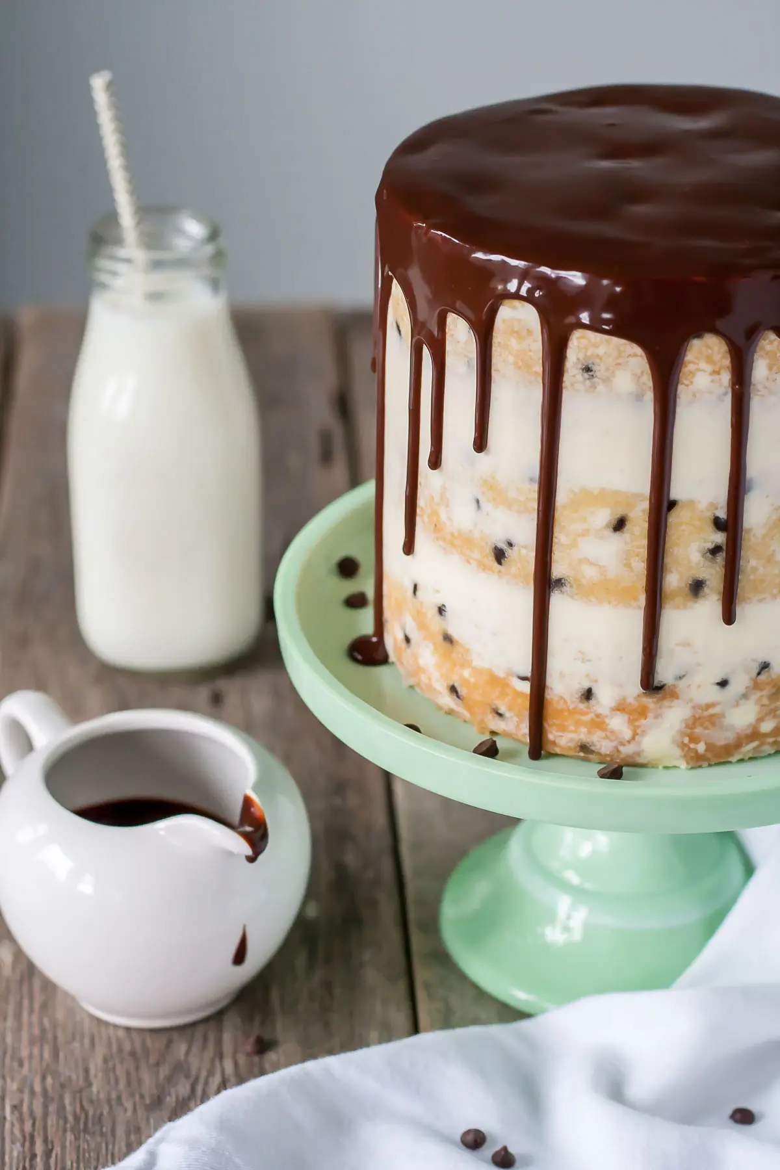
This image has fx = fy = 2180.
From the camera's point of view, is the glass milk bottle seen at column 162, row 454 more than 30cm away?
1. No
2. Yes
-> 2
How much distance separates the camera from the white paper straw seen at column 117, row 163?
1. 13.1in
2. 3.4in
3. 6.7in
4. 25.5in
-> 4
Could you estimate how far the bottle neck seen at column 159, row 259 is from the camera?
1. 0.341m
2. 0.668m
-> 2
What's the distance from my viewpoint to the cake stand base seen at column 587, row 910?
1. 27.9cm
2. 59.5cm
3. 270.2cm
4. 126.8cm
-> 2
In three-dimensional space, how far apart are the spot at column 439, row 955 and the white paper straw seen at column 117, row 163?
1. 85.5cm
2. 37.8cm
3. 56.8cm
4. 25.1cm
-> 4
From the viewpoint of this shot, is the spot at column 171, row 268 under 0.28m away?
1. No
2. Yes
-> 1
